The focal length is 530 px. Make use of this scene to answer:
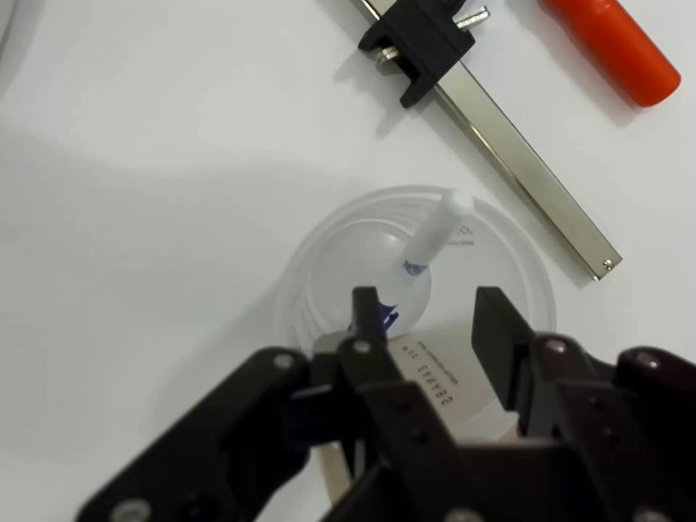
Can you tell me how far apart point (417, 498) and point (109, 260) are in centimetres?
23.9

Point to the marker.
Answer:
(437,228)

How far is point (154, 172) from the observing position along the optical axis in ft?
0.88

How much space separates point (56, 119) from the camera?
0.26 meters

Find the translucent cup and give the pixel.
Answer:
(506, 246)

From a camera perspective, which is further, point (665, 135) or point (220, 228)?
point (665, 135)

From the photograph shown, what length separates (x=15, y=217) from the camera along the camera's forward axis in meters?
0.26

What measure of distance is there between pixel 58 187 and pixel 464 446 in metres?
0.25

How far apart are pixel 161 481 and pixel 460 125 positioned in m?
0.24

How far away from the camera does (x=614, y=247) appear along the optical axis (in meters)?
0.30

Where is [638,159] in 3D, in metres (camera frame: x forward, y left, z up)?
(0.301, -0.160, 0.056)

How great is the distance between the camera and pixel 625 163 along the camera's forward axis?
0.985 feet

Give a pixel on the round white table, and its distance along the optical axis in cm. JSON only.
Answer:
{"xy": [114, 254], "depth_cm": 26.9}

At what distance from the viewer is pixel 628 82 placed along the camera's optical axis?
28.6cm

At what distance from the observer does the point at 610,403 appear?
0.326ft

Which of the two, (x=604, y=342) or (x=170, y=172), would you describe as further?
(x=604, y=342)

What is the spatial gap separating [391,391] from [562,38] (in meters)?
0.26

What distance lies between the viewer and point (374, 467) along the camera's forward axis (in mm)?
90

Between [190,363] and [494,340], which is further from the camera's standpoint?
[190,363]

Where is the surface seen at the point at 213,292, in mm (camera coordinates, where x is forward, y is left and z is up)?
(277, 71, -17)
